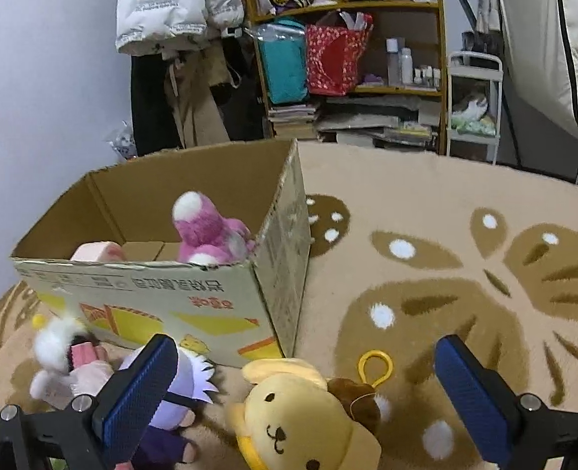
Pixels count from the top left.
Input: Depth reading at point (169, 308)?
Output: about 6.7 inches
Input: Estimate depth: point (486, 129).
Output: about 32.8 inches
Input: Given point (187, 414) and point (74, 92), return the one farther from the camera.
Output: point (74, 92)
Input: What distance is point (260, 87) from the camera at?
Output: about 45.3 inches
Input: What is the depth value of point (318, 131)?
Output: about 44.9 inches
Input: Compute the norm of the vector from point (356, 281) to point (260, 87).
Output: about 43.8 inches
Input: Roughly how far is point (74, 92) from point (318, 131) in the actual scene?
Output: about 40.1 inches
